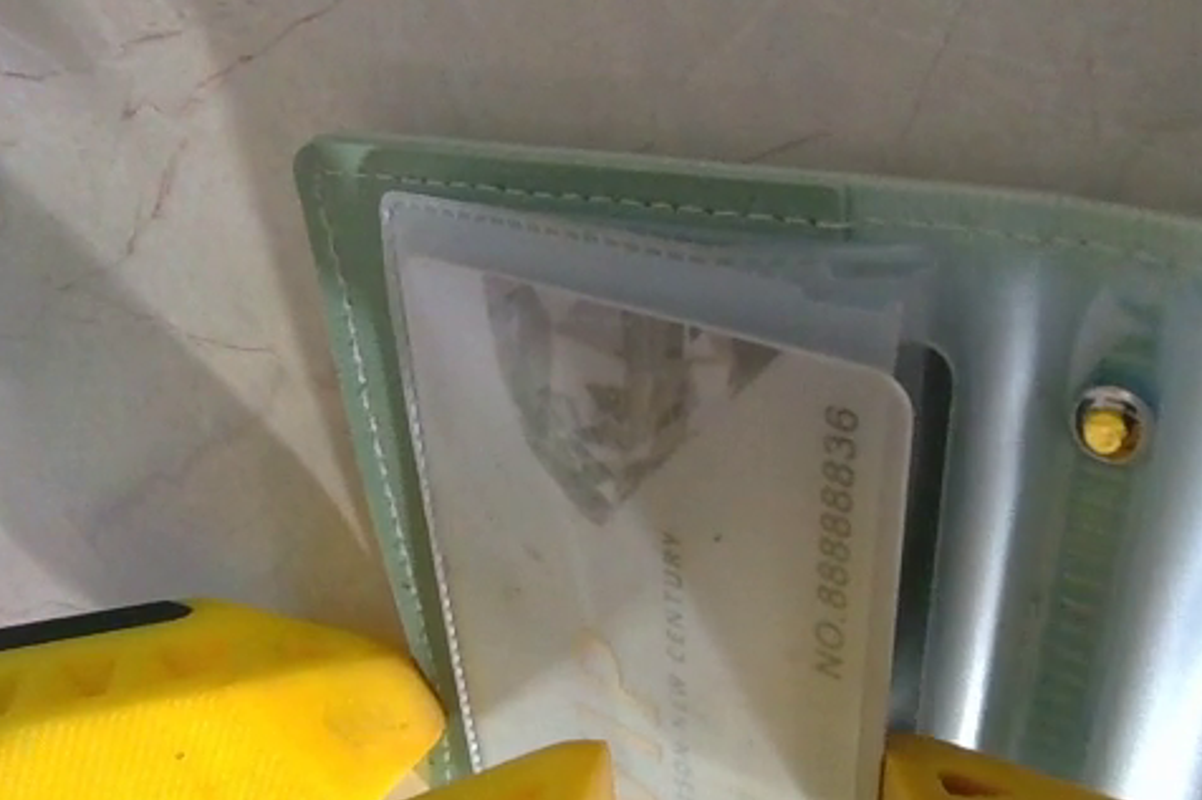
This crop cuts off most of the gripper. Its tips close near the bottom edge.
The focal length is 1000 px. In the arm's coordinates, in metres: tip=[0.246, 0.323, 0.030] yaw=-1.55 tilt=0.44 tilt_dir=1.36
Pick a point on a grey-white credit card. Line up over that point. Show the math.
Grey-white credit card: at (683, 546)
Where the gripper would land: (764, 750)
Gap right in the image ≈ -0.009 m
Gap up in the image ≈ 0.021 m
Image right, in the arm's axes = (cos(yaw), sin(yaw)) = (cos(-1.55), sin(-1.55)) = (0.021, -1.000)
Image up, in the arm's axes = (-sin(yaw), cos(yaw)) = (1.000, 0.021)
Move = gap right × image right + gap up × image up = -0.009 × (0.021, -1.000) + 0.021 × (1.000, 0.021) = (0.021, 0.009) m
New position = tip + move = (0.246, 0.323) + (0.021, 0.009) = (0.267, 0.332) m
Length of the move = √(0.021² + 0.009²) = 0.023 m
Lined up already (within 0.02 m)? 0.023 ≥ 0.02, so no
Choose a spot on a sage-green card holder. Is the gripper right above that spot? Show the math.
Sage-green card holder: at (579, 193)
Where the gripper would land: (764, 750)
Gap right in the image ≈ -0.024 m
Gap up in the image ≈ 0.053 m
Image right, in the arm's axes = (cos(yaw), sin(yaw)) = (cos(-1.55), sin(-1.55)) = (0.021, -1.000)
Image up, in the arm's axes = (-sin(yaw), cos(yaw)) = (1.000, 0.021)
Move = gap right × image right + gap up × image up = -0.024 × (0.021, -1.000) + 0.053 × (1.000, 0.021) = (0.052, 0.025) m
New position = tip + move = (0.246, 0.323) + (0.052, 0.025) = (0.298, 0.348) m
Length of the move = √(0.052² + 0.025²) = 0.058 m
Lined up (within 0.02 m)? 0.058 ≥ 0.02, so no
